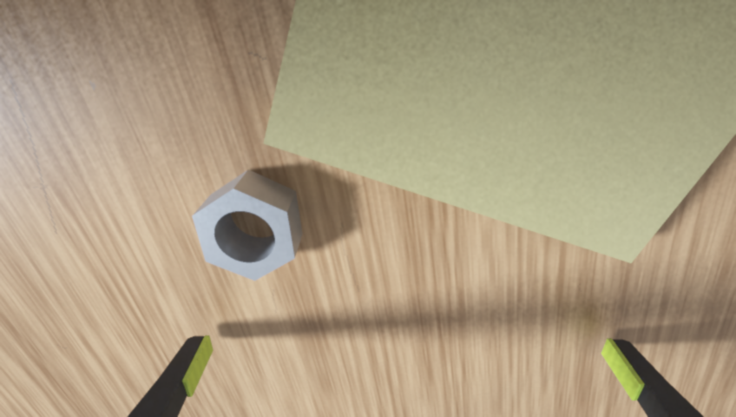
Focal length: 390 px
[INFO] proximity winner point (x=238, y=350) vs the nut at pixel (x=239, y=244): the nut at pixel (x=239, y=244)
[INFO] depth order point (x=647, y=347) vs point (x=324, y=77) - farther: point (x=647, y=347)
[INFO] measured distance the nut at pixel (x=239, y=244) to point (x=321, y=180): 0.9 in
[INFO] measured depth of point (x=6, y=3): 2.8 in
